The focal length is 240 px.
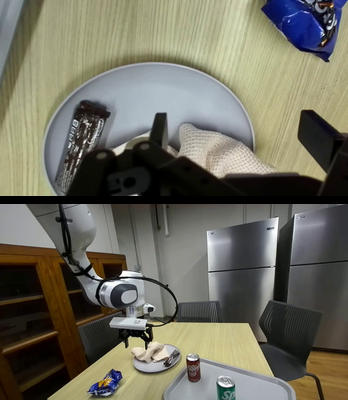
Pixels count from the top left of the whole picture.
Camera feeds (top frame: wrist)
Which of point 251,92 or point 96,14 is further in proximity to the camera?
point 251,92

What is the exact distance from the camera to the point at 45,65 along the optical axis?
27.0cm

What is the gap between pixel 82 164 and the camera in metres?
0.102

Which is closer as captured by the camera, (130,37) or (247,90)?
(130,37)

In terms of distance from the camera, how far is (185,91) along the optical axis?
0.294 metres

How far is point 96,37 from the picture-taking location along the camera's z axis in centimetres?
26.3

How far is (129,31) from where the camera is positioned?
0.867 ft

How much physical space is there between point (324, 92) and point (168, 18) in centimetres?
23.2

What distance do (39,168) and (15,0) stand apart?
0.663 feet

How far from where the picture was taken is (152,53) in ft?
0.906

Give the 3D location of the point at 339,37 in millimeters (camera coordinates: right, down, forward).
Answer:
(205, -74, 290)

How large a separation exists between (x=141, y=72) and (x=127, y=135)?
0.088 m

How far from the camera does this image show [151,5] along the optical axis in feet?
0.839

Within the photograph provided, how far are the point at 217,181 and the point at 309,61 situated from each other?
10.94 inches

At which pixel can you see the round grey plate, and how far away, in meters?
[158, 90], 0.291 meters

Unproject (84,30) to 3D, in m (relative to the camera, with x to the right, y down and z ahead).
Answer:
(-0.093, -0.070, 0.260)

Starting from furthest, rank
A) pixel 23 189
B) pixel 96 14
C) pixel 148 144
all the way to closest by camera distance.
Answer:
pixel 23 189, pixel 96 14, pixel 148 144

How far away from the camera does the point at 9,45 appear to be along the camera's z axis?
243mm
